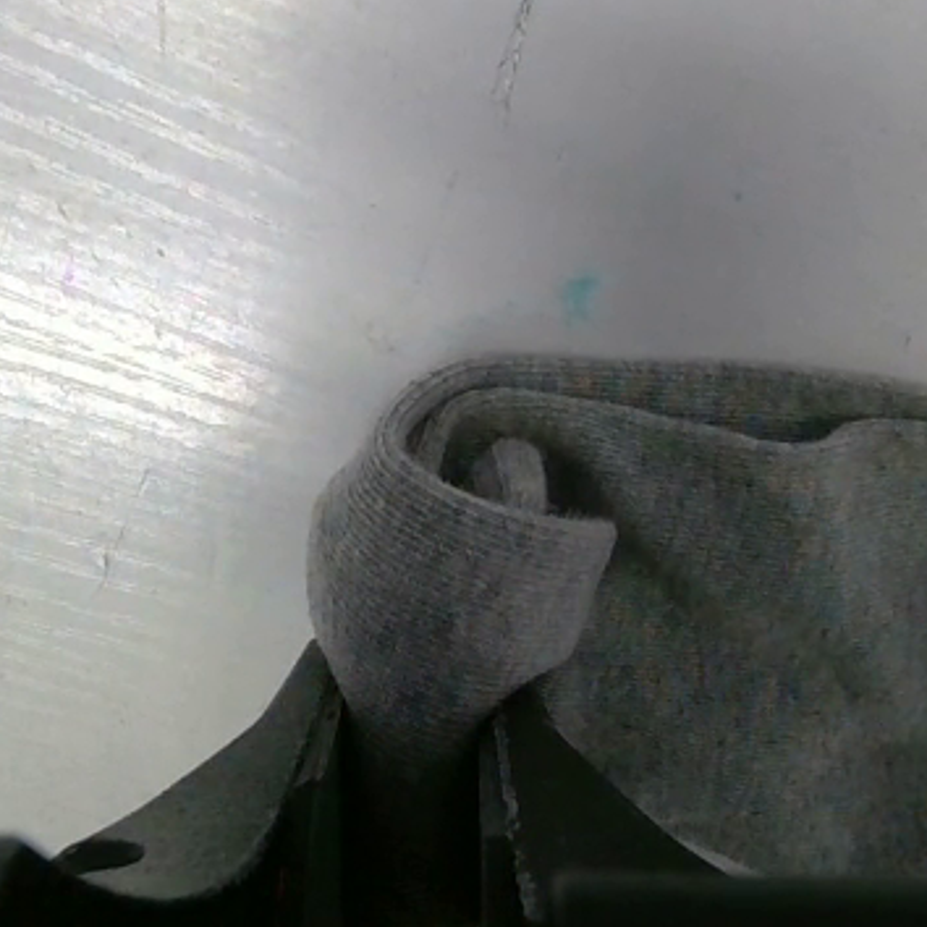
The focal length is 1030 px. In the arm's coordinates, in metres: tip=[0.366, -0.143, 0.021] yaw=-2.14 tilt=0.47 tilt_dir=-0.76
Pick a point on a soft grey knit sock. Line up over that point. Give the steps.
Soft grey knit sock: at (868, 632)
Spot straight below the gripper: (429, 667)
Error right in the picture ≈ 0.066 m
Error up in the picture ≈ 0.002 m
Picture right, in the arm's axes = (cos(yaw), sin(yaw)) = (cos(-2.14), sin(-2.14)) = (-0.539, -0.842)
Picture up, in the arm's axes = (-sin(yaw), cos(yaw)) = (0.842, -0.539)
Move = error right × picture right + error up × picture up = 0.066 × (-0.539, -0.842) + 0.002 × (0.842, -0.539) = (-0.034, -0.057) m
Goal = tip + move = (0.366, -0.143) + (-0.034, -0.057) = (0.332, -0.200) m
Distance to move = √((-0.034)² + (-0.057)²) = 0.066 m
Lined up to begin with (within 0.02 m)? 0.066 ≥ 0.02, so no
